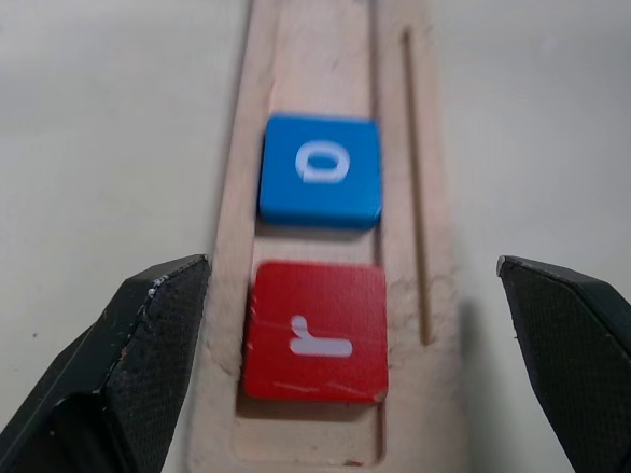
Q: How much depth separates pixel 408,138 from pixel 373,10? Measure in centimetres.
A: 2.2 cm
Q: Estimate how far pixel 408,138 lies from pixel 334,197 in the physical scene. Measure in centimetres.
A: 3.3 cm
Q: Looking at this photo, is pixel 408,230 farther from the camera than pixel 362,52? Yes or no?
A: No
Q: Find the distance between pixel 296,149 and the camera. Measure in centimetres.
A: 11.2 cm
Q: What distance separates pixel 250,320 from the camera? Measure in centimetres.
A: 9.2 cm
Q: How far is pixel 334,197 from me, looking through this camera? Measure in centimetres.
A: 10.7 cm
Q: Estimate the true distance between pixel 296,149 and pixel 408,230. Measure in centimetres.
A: 3.6 cm
